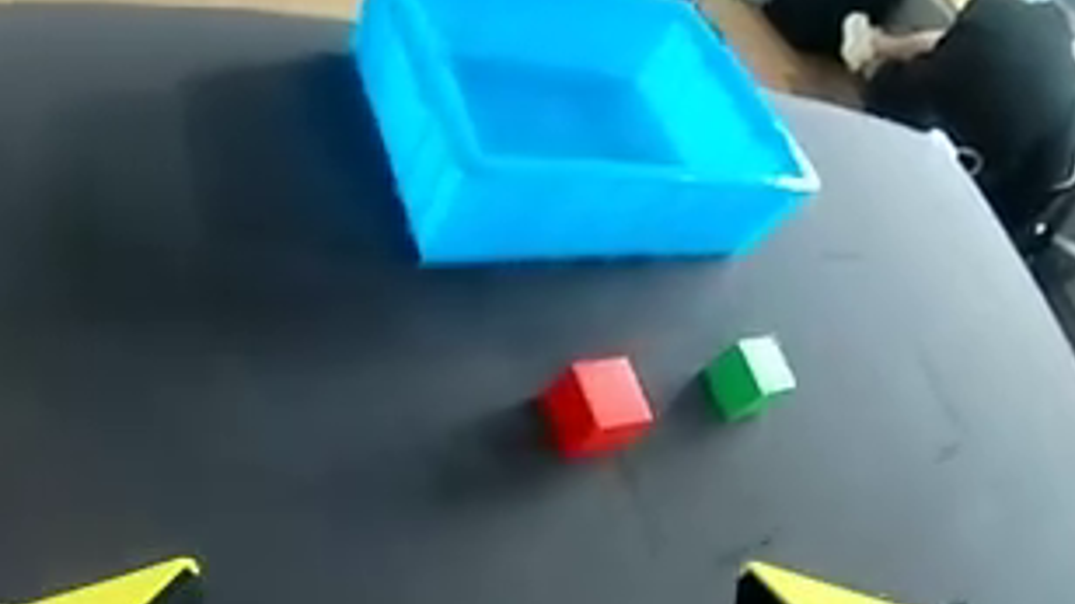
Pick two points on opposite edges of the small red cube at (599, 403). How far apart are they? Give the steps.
True span ≈ 4.2 cm
Edge pixels: (548, 425), (642, 386)
Apparent span = √((642 - 548)² + (425 - 386)²) = 102 px
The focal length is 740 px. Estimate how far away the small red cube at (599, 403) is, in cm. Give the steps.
Distance from the camera = focal length · true span / apparent span = 740 · 4.2 / 102 = 30.5 cm
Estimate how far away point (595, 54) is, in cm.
45.8
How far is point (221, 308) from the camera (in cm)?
27.8
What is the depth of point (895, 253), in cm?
52.4
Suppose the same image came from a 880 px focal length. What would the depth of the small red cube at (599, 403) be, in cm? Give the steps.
Distance from the camera = focal length · true span / apparent span = 880 · 4.2 / 102 = 36.2 cm
